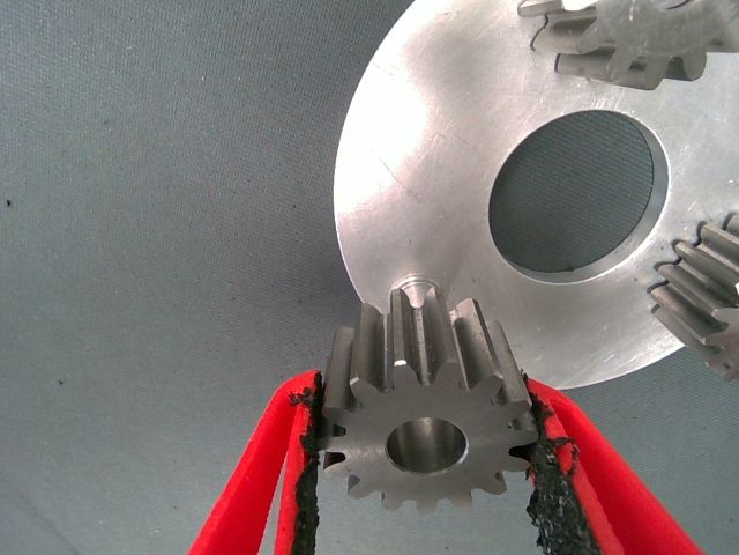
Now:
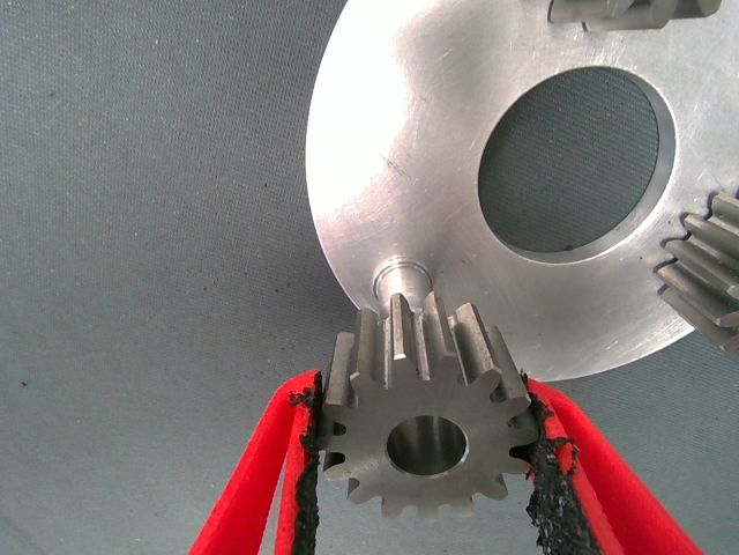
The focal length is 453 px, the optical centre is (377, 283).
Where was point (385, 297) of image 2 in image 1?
hidden
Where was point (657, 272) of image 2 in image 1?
[650, 292]
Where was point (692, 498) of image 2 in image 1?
[681, 503]
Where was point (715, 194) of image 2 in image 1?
[703, 224]
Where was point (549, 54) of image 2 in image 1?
[555, 99]
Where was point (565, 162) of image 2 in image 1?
[568, 192]
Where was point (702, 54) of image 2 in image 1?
[692, 101]
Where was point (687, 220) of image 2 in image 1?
[678, 246]
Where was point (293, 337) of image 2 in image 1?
[313, 344]
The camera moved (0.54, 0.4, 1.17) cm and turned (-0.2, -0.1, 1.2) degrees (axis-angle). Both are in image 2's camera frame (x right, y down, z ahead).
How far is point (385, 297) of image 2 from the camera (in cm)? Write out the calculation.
In image 1: hidden, so can't triangulate
Estimated depth ≈ 12.5 cm
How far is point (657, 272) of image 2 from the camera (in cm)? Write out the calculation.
In image 1: (650, 292)
Lens distortion: small
With the camera's turn undone = (650, 292) rotated by (0.2, 0.1, -1.2) degrees = (651, 285)
Disparity in y = 285 - 272 = 13 px
Pixels from centre = 285 - 283 = 2 px
Depth = (focal length * move down - pixels from centre * move ahead) / disparity = (453 * 0.4 - 2 * 1.17) / 13 = (181.2 - 2.34) / 13 = 178.86 / 13 = 13.8 cm
